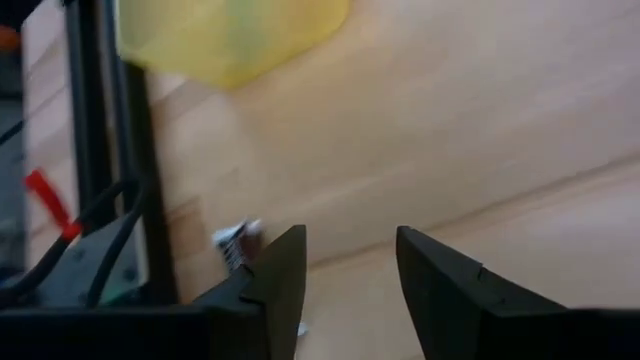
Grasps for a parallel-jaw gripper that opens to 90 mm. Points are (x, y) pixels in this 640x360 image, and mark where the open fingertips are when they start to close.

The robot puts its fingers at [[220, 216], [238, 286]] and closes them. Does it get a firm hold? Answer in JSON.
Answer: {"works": true}

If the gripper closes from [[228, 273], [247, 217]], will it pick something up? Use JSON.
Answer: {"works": false, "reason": "slips"}

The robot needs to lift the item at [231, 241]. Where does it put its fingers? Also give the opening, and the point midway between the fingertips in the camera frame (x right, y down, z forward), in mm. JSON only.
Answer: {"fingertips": [[231, 217], [245, 274]], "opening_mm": 38, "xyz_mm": [-53, 39, 203]}

